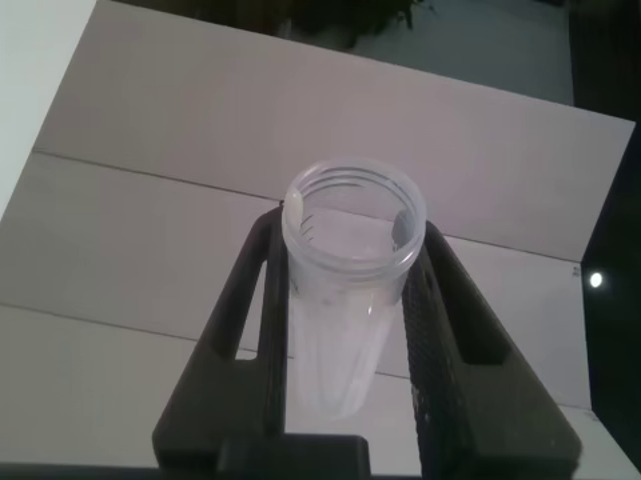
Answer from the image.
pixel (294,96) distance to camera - 1080 millimetres
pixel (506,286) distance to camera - 1144 millimetres
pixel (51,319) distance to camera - 948 millimetres
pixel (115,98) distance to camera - 1057 millimetres
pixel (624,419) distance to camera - 2483 millimetres
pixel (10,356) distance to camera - 837 millimetres
